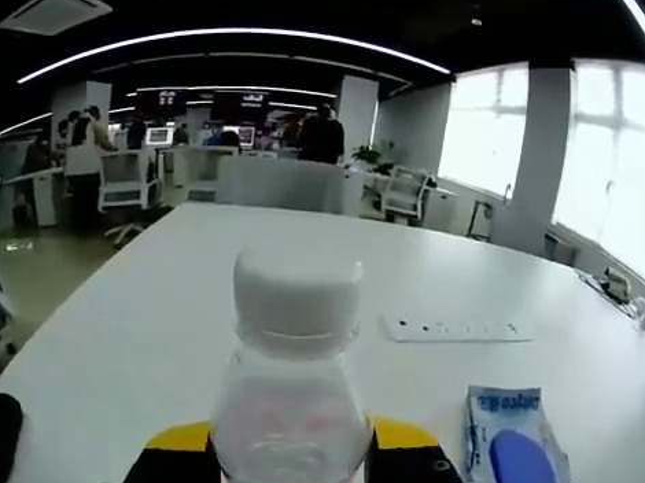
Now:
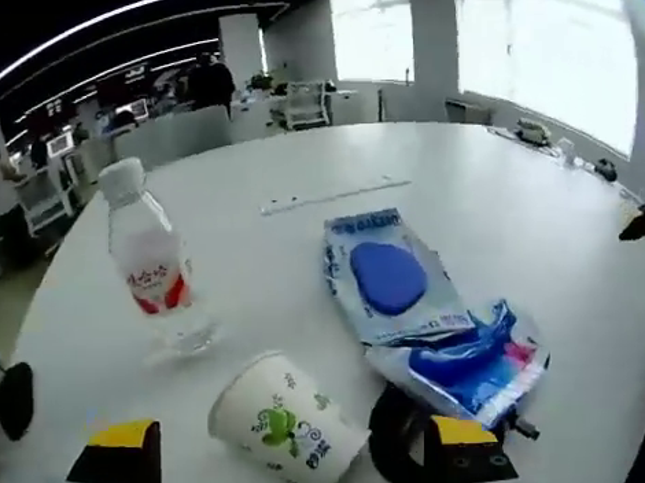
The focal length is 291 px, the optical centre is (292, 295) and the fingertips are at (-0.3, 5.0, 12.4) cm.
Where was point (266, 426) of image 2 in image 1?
out of view
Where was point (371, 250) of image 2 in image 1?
[512, 441]
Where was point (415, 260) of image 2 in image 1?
[549, 464]
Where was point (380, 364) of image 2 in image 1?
out of view
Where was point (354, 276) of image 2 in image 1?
[495, 475]
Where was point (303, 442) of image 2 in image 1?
out of view
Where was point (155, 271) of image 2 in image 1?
out of view
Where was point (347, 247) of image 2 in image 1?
[490, 431]
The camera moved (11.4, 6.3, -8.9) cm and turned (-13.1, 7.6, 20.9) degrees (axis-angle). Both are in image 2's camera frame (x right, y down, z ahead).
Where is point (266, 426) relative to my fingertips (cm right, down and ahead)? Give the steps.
Match in image 1: out of view, so can't triangulate
Depth by eye: about 14.2 cm
Right of the camera: about -1.4 cm
Down from the camera: about 6.9 cm
Offset = (right, down, depth) - fingertips = (-1.4, 6.9, 14.2) - (-0.3, 5.0, 12.4) = (-1.1, 1.9, 1.8) cm
Between the fingers? no
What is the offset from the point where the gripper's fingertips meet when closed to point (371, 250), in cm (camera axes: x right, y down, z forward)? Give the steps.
Match in image 1: (512, 441)
Lens distortion: too large to triangulate
Depth by eye: about 32.2 cm
Right of the camera: about 9.0 cm
Down from the camera: about -5.2 cm
Offset = (right, down, depth) - fingertips = (9.0, -5.2, 32.2) - (-0.3, 5.0, 12.4) = (9.3, -10.2, 19.8) cm
Between the fingers? no
